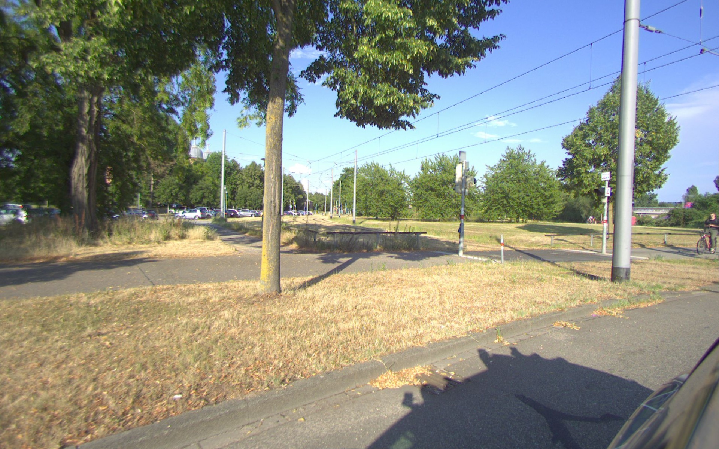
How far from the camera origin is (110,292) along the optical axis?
6.08 m

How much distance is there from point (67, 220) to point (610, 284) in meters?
15.7

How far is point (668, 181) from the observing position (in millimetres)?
20705

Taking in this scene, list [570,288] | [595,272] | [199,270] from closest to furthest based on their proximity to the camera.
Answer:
1. [570,288]
2. [199,270]
3. [595,272]

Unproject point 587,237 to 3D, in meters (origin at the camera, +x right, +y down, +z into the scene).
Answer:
(14.26, 1.02, 22.79)

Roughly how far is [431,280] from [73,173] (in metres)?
11.9

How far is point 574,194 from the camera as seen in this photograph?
23.4m

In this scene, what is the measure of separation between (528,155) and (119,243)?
160 feet

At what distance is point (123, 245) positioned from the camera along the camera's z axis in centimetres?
1162

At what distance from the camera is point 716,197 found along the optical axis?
68226mm

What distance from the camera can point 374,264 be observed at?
10623 mm

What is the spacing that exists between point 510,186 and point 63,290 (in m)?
46.7

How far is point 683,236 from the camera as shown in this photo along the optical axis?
81.5 feet

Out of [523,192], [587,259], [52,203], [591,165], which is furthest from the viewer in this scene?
[523,192]

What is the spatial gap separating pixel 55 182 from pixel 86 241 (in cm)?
873

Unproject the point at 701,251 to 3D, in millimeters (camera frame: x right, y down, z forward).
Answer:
(15974, 1378, 17113)

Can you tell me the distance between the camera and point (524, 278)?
27.2ft

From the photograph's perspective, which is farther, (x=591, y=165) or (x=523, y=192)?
(x=523, y=192)

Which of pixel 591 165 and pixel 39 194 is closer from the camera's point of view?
pixel 39 194

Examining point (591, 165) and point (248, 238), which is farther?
point (591, 165)

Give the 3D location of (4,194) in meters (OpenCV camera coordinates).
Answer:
(-17.12, -1.21, 18.16)

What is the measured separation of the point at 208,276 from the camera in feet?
25.4

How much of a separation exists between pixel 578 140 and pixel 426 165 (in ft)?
107
